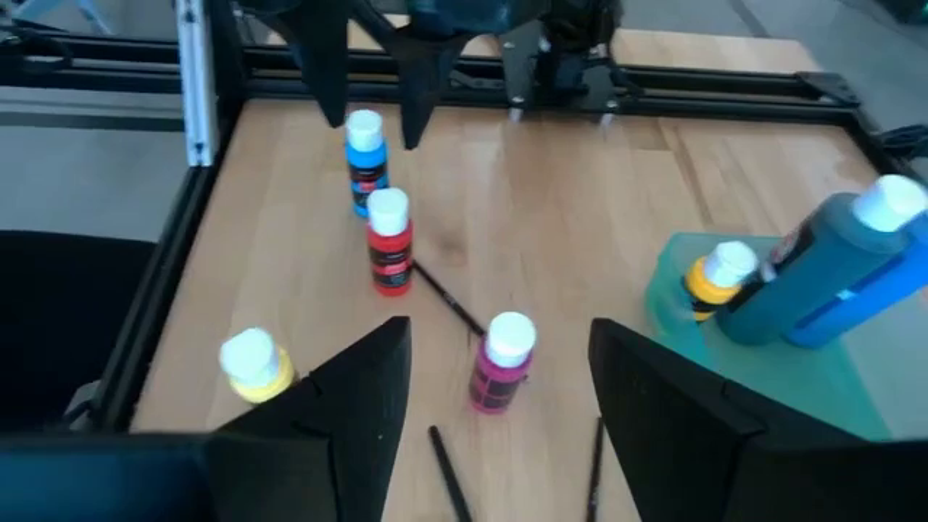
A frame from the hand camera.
> Shift needed to aim at the yellow bottle at (255, 363), excluding any forward motion? I need it in inches. Leave out the unit. Positive means left and up.
(4.7, -3.2)
> Which way is the cap at (891, 203) from the fingertips, left or right, and how far? I need it in inches. Leave out the unit. Positive means left.
-9.3
> What depth would a depth sensor at the camera report for the cap at (891, 203)? I need it in inches. Leave out the unit.
10.5
